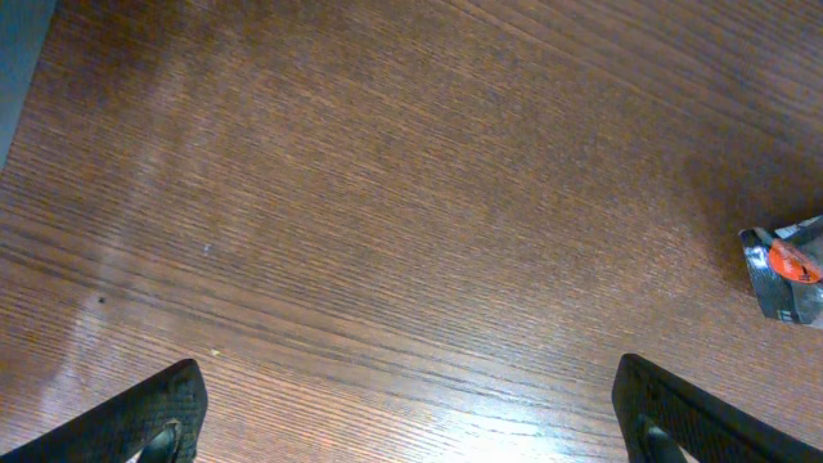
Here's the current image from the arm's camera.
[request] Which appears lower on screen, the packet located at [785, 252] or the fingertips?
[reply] the fingertips
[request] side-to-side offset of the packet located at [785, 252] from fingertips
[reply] 16.4 cm to the right
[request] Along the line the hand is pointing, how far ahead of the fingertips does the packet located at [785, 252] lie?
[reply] 8.9 cm
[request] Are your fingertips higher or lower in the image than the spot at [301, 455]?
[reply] higher
